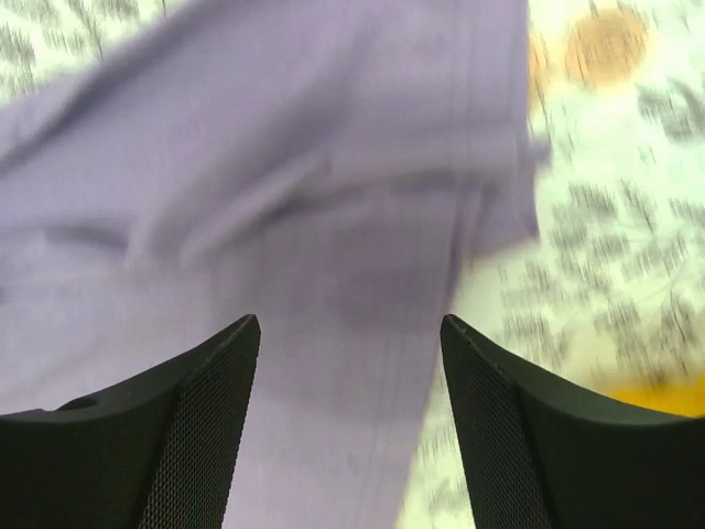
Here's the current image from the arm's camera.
Question: distance camera point <636, 105>
(Unit: centimetres) Number only.
Answer: 16.1

Question: Point <368, 348>: less than 10 cm from camera?
Answer: no

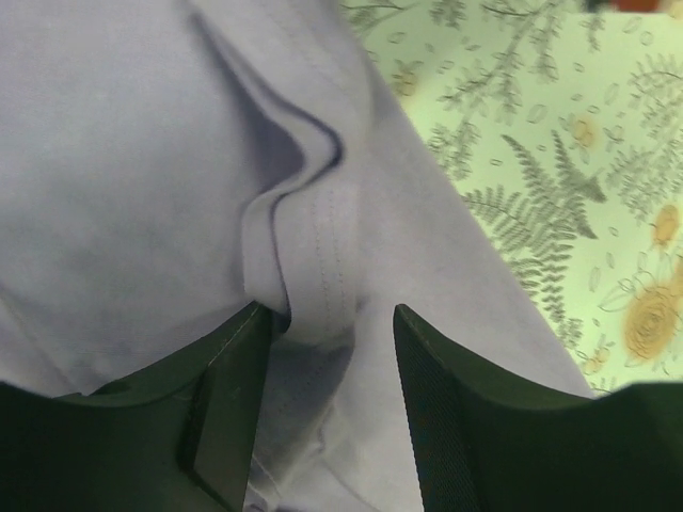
Question: distance camera point <140, 159>
(Unit: centimetres) Number only.
Answer: 12.7

Question: Point <637, 250>: less than 38 cm from camera?
Answer: yes

